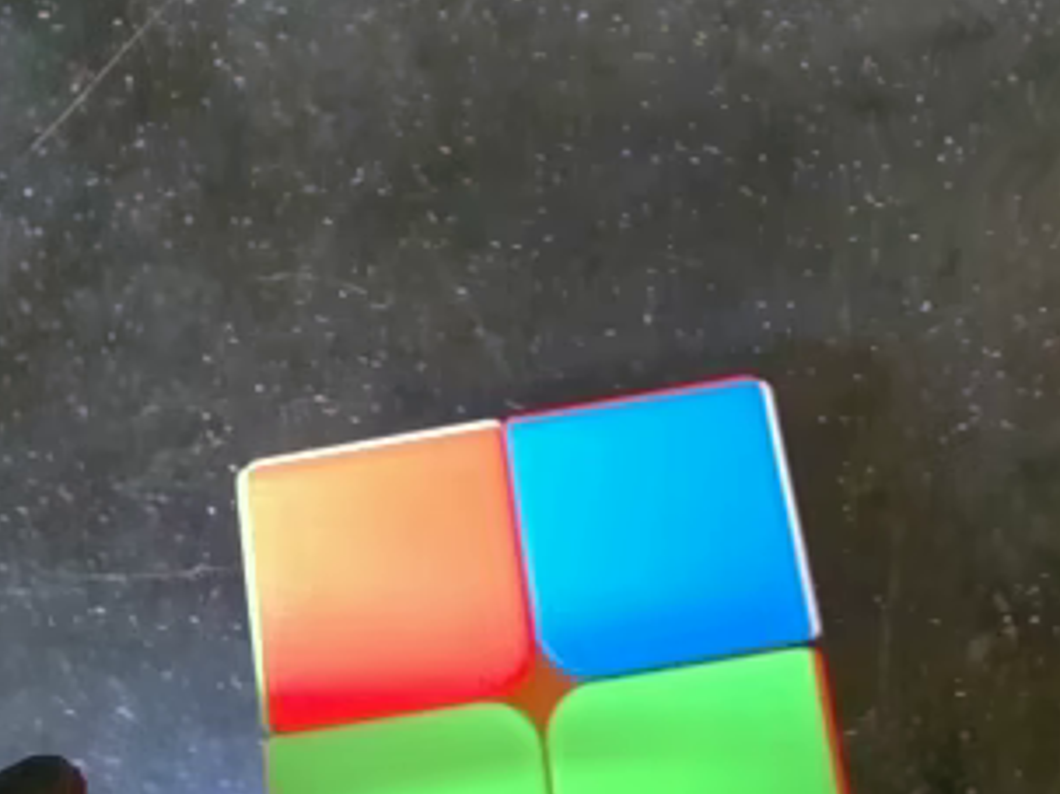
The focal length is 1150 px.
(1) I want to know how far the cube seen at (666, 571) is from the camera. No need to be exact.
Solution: 10 centimeters
